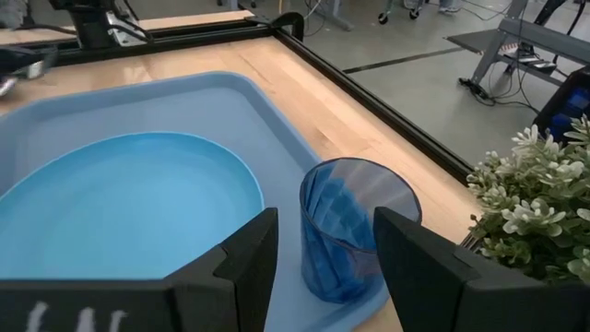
In the pointing direction, the distance still to close between the jaws and the dark-blue translucent tumbler cup is 5.6 in.
The sideways correction needed to align the end effector with the sharply tray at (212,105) is 5.7 in to the left.
The approach depth from the fingertips to the sharply tray is about 15.2 in.
The forward offset of the round bright-blue plate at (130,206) from the gripper's fingertips along the approach axis is 7.4 in.
